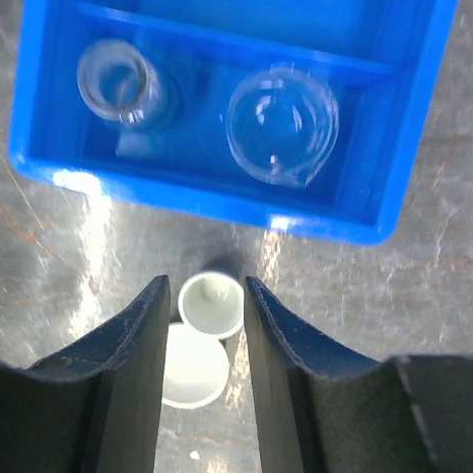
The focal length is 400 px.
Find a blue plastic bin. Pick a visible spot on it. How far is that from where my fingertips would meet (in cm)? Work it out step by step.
Where the fingertips would meet: at (207, 285), depth ≈ 14.9 cm
Blue plastic bin: at (366, 229), depth ≈ 19.8 cm
Forward = object depth - fingertip depth = 19.8 - 14.9 = 4.9 cm
Right of the fingertips ≈ 7.9 cm
Down from the fingertips ≈ -2.1 cm
Distance = √(forward² + right² + down²) = √(4.9² + 7.9² + (-2.1)²) = 9.5 cm
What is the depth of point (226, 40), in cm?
21.0
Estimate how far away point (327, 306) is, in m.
0.294
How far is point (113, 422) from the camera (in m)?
0.062
